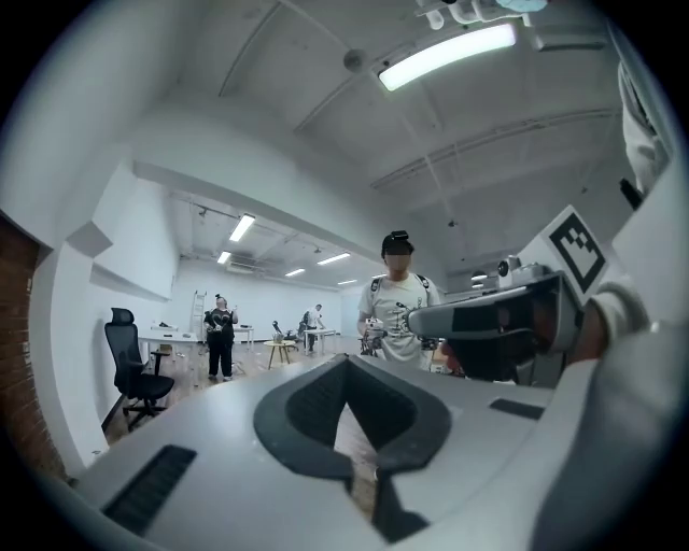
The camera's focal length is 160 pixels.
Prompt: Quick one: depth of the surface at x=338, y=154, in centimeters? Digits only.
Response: 204.3

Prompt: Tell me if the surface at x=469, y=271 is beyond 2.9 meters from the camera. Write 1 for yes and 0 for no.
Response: 1

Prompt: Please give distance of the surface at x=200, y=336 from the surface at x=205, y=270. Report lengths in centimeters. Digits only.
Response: 241.8

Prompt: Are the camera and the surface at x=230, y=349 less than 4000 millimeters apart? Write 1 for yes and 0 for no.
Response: 1

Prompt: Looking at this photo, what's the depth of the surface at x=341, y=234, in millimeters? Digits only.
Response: 1946

